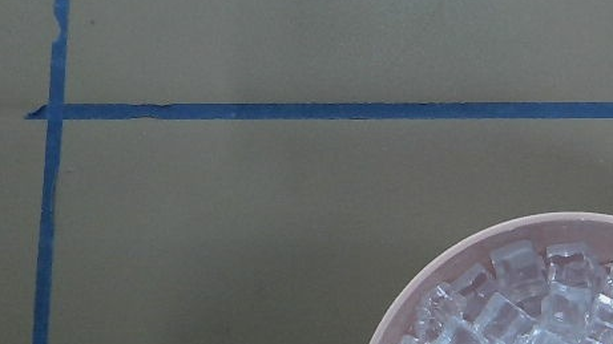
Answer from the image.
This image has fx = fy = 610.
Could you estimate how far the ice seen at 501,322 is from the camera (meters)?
0.313

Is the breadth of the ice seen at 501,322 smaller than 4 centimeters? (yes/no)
yes

